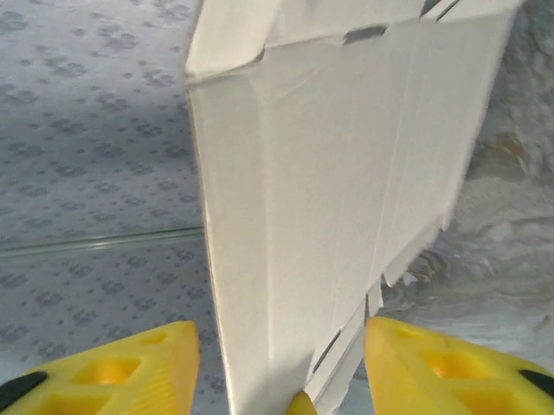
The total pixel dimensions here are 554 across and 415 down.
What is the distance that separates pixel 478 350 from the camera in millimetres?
70

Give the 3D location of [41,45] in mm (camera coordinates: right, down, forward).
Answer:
(-316, -218, 447)

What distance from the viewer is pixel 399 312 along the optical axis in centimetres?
46.1

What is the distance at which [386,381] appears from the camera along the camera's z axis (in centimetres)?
7.8

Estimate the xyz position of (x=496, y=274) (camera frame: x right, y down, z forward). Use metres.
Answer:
(0.229, 0.070, 0.352)

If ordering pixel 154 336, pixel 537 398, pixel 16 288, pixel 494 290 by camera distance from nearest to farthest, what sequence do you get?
1. pixel 537 398
2. pixel 154 336
3. pixel 494 290
4. pixel 16 288

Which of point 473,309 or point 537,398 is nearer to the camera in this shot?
point 537,398

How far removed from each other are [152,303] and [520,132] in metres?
0.813

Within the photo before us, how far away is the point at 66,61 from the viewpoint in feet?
1.563

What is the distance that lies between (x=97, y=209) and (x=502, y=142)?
30.72 inches

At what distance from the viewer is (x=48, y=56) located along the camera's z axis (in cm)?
46.2

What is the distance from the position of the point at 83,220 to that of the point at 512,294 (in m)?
0.830

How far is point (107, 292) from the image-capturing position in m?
0.810

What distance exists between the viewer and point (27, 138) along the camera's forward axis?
21.89 inches

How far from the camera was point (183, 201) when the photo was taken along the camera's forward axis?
0.872m

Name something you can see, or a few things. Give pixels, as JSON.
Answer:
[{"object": "paper box", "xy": [345, 173]}]

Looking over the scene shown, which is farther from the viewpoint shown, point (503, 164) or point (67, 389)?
point (503, 164)

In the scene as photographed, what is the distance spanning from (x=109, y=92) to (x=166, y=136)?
142 mm
